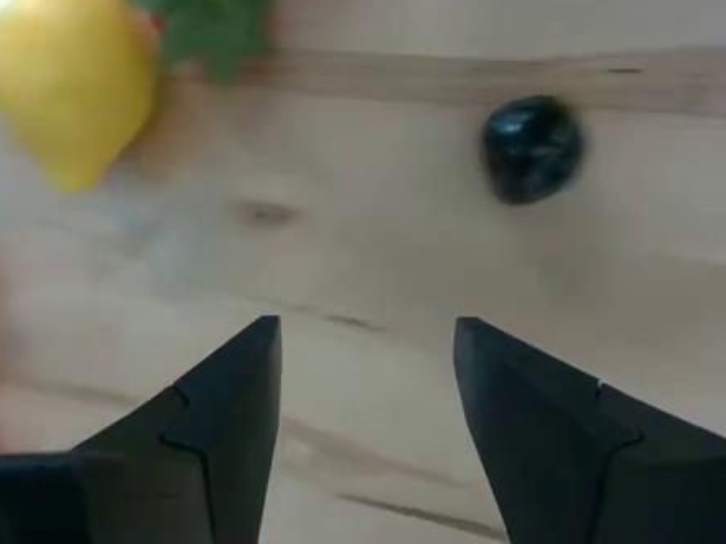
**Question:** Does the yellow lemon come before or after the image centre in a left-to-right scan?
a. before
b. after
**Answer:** a

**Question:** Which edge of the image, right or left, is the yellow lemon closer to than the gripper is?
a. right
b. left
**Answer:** b

